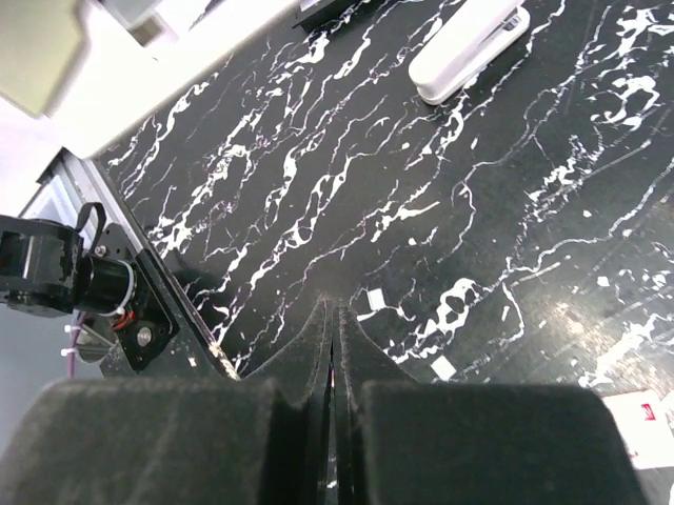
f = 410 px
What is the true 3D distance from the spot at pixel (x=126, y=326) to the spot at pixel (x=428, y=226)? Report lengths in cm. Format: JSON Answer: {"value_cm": 35.1}
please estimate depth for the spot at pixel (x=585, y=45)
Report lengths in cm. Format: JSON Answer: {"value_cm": 31.9}
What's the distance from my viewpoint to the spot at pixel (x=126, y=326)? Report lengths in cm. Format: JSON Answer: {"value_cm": 46.2}
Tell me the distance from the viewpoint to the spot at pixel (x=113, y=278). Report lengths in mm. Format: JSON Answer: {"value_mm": 440}
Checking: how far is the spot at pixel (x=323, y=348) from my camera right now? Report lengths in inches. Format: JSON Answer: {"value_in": 3.9}
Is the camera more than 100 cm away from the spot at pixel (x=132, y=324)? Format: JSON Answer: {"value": false}
